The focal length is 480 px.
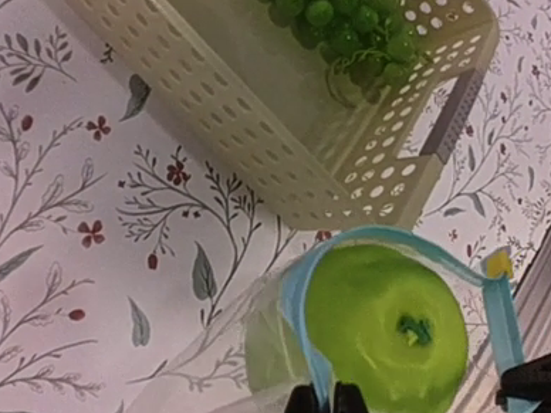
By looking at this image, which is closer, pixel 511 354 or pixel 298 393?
pixel 298 393

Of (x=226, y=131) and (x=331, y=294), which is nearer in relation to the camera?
(x=331, y=294)

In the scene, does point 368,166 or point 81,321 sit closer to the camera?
point 81,321

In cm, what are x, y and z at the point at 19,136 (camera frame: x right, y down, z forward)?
(-12.9, -3.2, 21.9)

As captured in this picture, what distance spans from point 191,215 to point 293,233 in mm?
68

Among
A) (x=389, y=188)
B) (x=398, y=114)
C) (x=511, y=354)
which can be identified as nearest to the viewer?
(x=511, y=354)

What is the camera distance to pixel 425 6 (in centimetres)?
33.3

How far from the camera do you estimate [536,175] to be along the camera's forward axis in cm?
46.5

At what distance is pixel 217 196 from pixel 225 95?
7.8cm

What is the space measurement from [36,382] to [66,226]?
0.08m

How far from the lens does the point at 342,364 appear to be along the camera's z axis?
0.432ft

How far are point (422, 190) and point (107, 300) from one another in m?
0.17

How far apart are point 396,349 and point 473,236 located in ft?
0.95

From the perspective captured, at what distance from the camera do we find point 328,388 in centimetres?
9.4

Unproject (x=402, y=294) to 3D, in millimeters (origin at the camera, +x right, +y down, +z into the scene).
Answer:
(38, 27, 144)

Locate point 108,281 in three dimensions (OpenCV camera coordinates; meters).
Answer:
(-0.086, 0.039, 0.239)

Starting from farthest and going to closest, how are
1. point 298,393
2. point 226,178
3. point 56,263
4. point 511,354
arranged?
1. point 226,178
2. point 56,263
3. point 511,354
4. point 298,393

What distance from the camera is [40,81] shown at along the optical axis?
22.6 cm

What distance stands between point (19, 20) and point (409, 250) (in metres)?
0.22

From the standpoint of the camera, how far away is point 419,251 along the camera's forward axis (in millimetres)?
164

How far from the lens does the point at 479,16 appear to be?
311mm

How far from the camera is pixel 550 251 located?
1.538ft

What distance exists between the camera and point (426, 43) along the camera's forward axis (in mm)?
354
